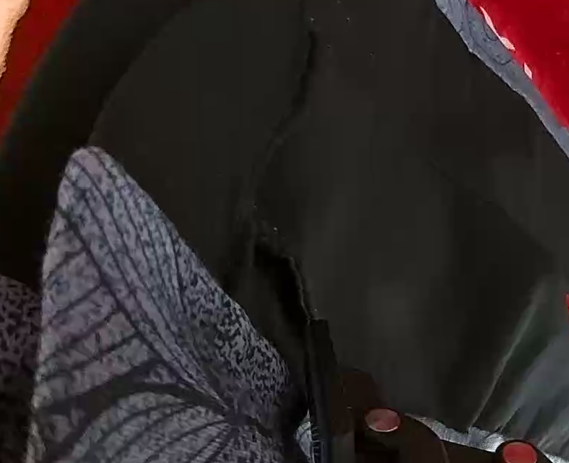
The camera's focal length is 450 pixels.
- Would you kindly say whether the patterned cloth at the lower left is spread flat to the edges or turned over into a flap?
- Turned over into a flap
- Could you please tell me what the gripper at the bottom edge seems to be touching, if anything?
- The gripper seems to be touching the black fabric.
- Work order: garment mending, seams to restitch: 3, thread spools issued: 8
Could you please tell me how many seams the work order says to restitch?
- The work order says to restitch 3 seams.
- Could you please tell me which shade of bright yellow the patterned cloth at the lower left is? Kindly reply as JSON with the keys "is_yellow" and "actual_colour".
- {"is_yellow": false, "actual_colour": "grey with a darker pattern"}
- What's the distance from my viewpoint to the spot seen at (345, 131), in cm?
- Approx. 16.8 centimetres
